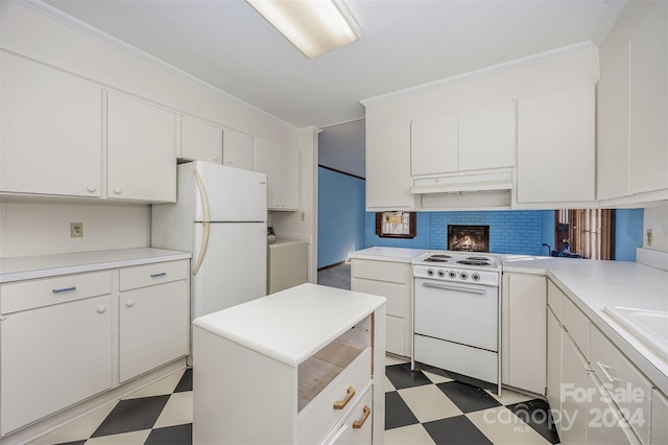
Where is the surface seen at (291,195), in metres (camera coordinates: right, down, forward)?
(-0.57, -0.36, 3.63)

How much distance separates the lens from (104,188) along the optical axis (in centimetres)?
189

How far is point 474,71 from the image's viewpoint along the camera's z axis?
2.30 m

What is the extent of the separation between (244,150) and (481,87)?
7.84 ft

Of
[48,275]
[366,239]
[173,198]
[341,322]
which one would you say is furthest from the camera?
[366,239]

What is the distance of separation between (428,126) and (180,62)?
2221 mm

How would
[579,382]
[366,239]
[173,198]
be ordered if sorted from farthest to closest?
[366,239] → [173,198] → [579,382]

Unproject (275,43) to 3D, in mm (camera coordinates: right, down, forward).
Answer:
(-428, -1298, 1941)

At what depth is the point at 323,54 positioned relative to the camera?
2.07m

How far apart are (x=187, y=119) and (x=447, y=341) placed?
2884 millimetres

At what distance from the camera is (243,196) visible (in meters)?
2.52

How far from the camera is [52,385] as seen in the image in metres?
1.50

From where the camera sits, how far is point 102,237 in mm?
2180

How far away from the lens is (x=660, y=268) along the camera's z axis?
1.64 m

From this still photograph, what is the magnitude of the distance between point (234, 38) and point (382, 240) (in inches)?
183

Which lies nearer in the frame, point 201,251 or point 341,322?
point 341,322

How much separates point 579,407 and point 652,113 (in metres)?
1.31

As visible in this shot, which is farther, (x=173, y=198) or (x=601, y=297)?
(x=173, y=198)

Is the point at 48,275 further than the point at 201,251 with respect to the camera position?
No

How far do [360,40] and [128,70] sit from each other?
1739mm

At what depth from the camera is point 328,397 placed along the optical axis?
89 centimetres

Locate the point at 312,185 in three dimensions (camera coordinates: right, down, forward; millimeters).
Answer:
(-296, -513, 3703)

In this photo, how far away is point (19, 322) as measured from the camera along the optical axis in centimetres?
140
